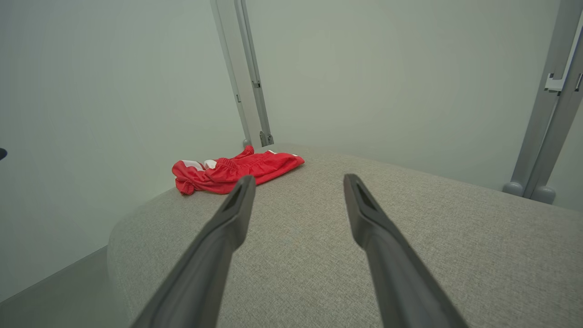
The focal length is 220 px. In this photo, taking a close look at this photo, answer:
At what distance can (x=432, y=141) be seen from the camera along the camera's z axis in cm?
61.4

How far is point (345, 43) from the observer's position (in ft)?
2.177

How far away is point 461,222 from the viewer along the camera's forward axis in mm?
277

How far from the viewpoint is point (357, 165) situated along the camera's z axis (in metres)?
0.453

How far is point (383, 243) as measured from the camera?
0.073 metres

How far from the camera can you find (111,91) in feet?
2.157

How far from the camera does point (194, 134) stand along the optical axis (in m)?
0.849

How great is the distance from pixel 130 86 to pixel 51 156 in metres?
0.289

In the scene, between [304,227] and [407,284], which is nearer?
[407,284]

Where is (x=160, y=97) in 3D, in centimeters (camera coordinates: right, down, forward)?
(-44.2, -22.0, 75.0)

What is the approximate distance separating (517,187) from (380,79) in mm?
430

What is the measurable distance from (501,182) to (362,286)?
561mm

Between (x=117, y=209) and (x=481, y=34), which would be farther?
(x=117, y=209)

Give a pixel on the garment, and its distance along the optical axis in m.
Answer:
(232, 172), 0.425 m

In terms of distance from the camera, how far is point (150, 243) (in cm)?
34.4

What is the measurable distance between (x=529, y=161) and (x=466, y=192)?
32.7 centimetres

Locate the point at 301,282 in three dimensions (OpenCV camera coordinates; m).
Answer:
(0.011, 0.132, 0.243)

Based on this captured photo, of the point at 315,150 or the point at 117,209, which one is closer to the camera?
the point at 315,150
